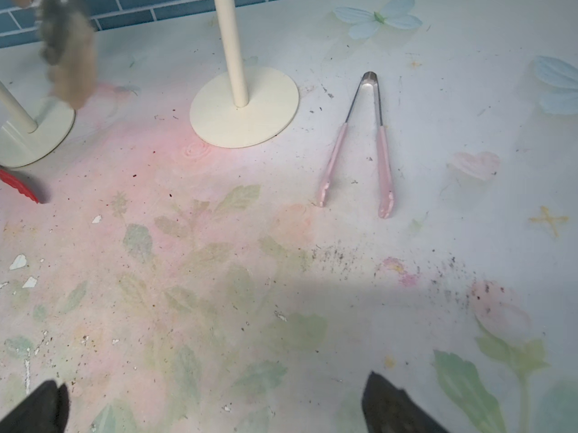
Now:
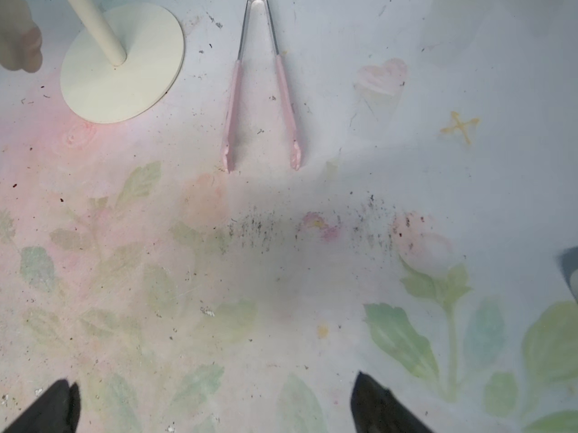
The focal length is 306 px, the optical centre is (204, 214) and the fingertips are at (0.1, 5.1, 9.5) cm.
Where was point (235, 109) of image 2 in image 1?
[336, 160]
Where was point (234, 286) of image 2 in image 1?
[309, 301]
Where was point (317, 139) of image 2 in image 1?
[406, 199]
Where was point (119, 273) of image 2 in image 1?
[206, 264]
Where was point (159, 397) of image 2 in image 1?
[221, 376]
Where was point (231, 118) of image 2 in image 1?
[332, 165]
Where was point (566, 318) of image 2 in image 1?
out of view
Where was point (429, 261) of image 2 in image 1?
[506, 329]
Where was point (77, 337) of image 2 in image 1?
[159, 306]
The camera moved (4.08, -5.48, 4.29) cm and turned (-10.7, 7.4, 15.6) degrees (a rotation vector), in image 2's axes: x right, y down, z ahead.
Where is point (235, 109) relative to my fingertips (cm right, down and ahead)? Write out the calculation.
Match in image 1: (336, 160)
Lens distortion: small, but non-square pixels can throw off triangulation
Depth by eye ≈ 27.2 cm
Right of the camera ≈ 2.8 cm
Down from the camera ≈ -8.7 cm
Offset = (right, down, depth) - fingertips = (2.8, -8.7, 27.2) - (0.1, 5.1, 9.5) = (2.7, -13.8, 17.7) cm
Would the fingertips close on that exact spot? no
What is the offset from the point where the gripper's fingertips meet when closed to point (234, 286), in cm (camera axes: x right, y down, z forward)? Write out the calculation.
Match in image 1: (309, 301)
Lens distortion: small
With the camera's turn undone = (309, 301) rotated by (10.7, -7.4, -15.6) degrees = (275, 216)
Parallax in y = 216 - 286 = -70 px
Pixels from centre = 216 - 214 = 2 px
Depth = (focal length × move down - pixels from centre × move ahead) / parallax = (306 × (-5.48) - 2 × 4.29) / (-70) = (-1676.88 - 8.58) / (-70) = -1685.46 / (-70) = 24.1 cm
Right of the camera ≈ 2.4 cm
Down from the camera ≈ 5.2 cm
Offset = (right, down, depth) - fingertips = (2.4, 5.2, 24.1) - (0.1, 5.1, 9.5) = (2.3, 0.1, 14.6) cm
Would the fingertips close on that exact spot? no
